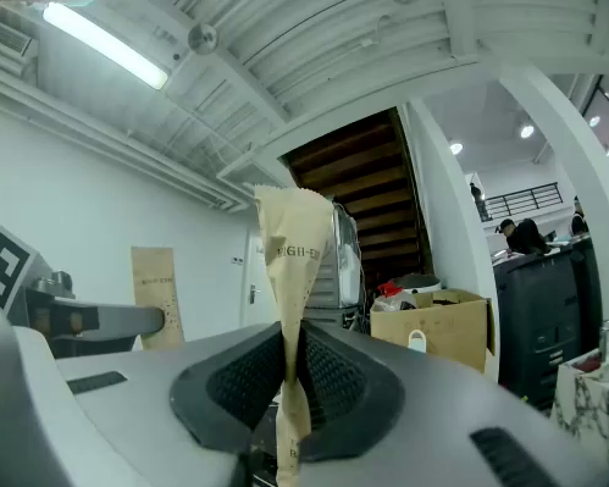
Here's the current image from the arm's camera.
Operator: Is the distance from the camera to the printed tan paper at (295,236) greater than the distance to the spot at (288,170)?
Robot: No
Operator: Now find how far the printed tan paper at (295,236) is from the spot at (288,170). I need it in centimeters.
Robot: 211.1 centimeters
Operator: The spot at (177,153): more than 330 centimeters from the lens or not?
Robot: No
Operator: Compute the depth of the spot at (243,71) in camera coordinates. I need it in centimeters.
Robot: 103.7 centimeters
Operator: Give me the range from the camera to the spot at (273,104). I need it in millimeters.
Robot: 1344 millimeters
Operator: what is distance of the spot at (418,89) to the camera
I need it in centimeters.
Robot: 105.0 centimeters
